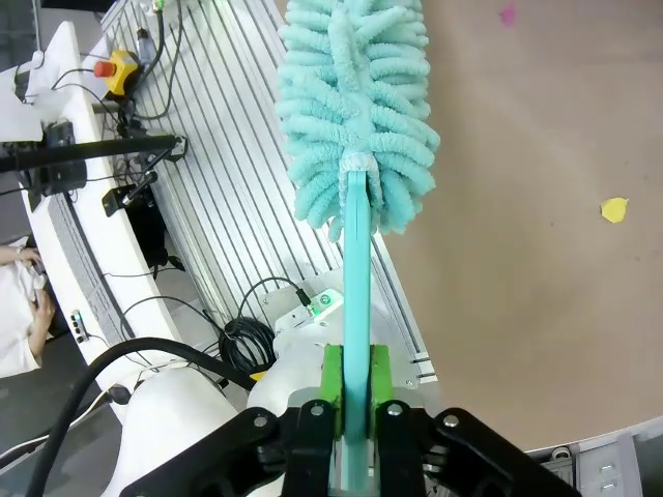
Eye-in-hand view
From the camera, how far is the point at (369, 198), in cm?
13.6
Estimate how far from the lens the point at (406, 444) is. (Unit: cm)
8.7
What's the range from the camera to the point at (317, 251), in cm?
61.5
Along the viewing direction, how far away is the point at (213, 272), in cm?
73.9
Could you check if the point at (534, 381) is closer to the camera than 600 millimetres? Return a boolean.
True
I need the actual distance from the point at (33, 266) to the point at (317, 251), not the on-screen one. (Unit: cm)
121.7
